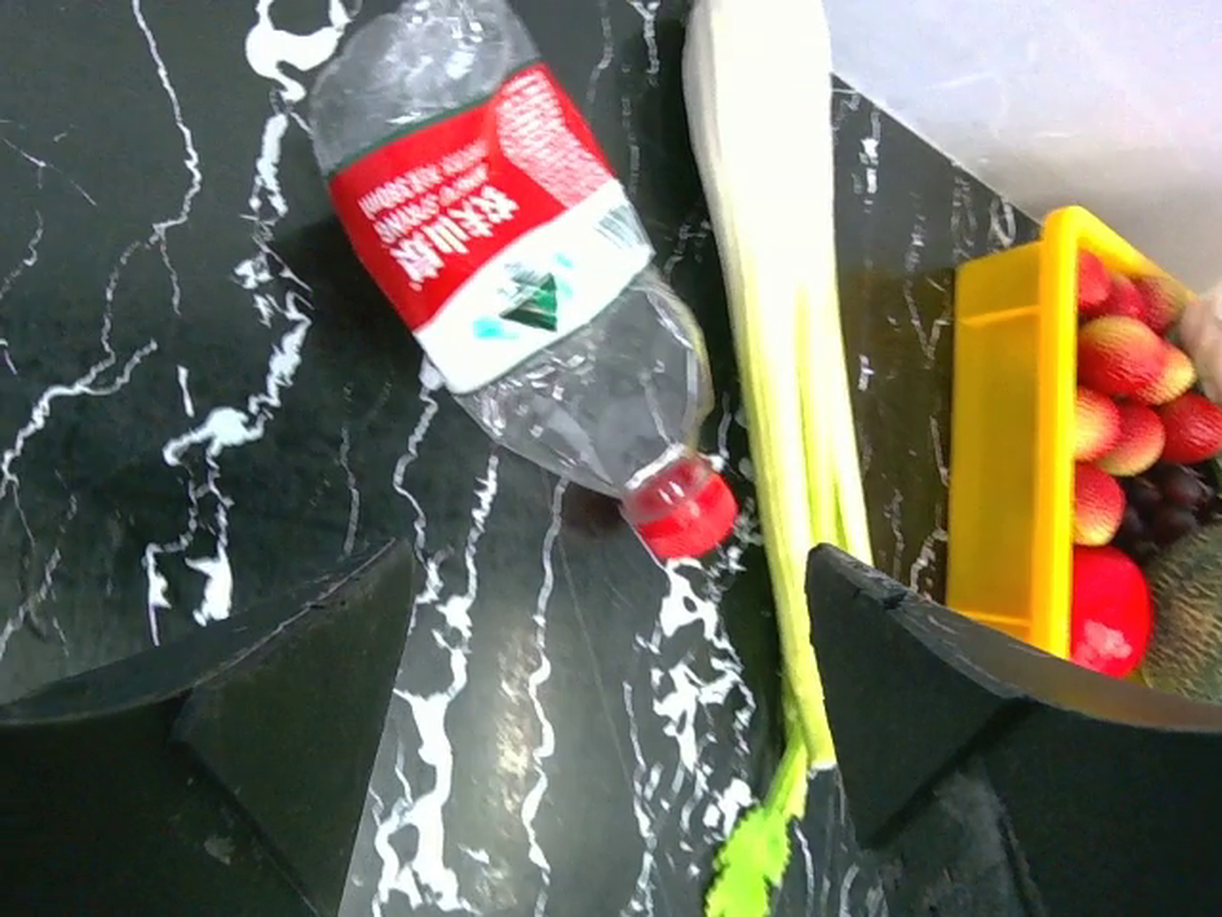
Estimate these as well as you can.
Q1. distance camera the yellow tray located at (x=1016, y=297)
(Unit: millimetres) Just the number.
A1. 362

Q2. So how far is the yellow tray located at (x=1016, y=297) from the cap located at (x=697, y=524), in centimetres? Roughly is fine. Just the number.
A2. 24

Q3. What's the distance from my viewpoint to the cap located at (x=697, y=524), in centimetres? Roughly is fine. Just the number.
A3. 23

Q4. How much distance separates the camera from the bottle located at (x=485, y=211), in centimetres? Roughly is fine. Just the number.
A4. 18

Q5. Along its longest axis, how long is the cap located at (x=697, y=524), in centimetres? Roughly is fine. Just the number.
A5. 3

